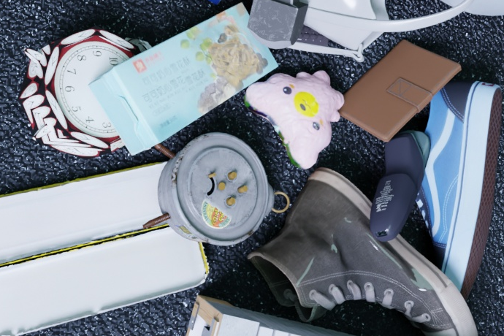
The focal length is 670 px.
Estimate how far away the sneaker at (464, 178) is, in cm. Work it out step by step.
Edges: (490, 83), (465, 299)
Real size across the line of sight ≈ 23.4 cm
Size in pixels = √((490 - 465)² + (299 - 83)²) = 217 px
Depth = focal length × real size / size in pixels = 670 × 23.4 / 217 = 72.2 cm
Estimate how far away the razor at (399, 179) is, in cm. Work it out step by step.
Edges: (411, 130), (385, 241)
Real size across the line of sight ≈ 11.0 cm
Size in pixels = √((411 - 385)² + (241 - 130)²) = 114 px
Depth = focal length × real size / size in pixels = 670 × 11.0 / 114 = 64.6 cm
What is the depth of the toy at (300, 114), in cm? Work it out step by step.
Edges: (253, 83), (316, 162)
Real size across the line of sight ≈ 10.4 cm
Size in pixels = √((316 - 253)² + (162 - 83)²) = 101 px
Depth = focal length × real size / size in pixels = 670 × 10.4 / 101 = 69.0 cm
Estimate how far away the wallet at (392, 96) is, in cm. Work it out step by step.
Edges: (359, 127), (433, 52)
Real size across the line of sight ≈ 11.2 cm
Size in pixels = √((433 - 359)² + (127 - 52)²) = 105 px
Depth = focal length × real size / size in pixels = 670 × 11.2 / 105 = 71.5 cm
